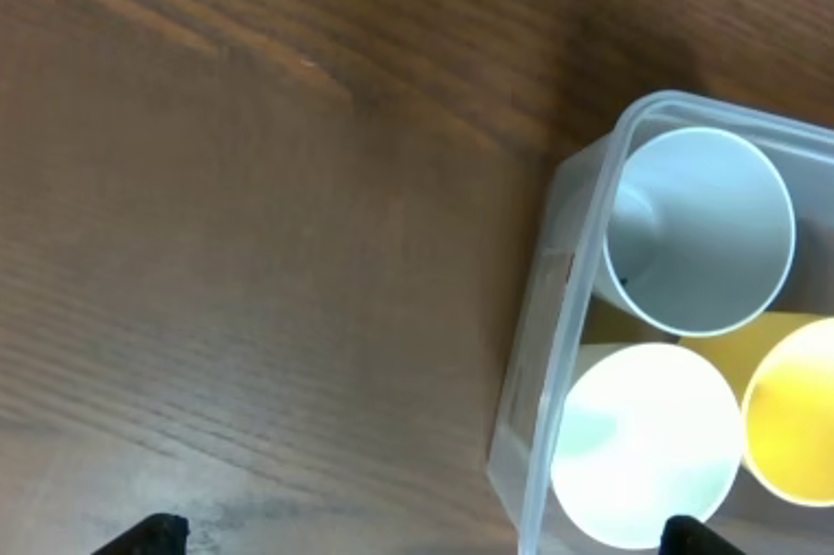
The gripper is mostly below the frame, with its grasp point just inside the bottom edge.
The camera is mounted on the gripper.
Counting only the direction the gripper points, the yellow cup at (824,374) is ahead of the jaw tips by 17.4 cm.
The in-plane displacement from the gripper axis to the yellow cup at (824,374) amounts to 16.5 cm right and 8.0 cm down.
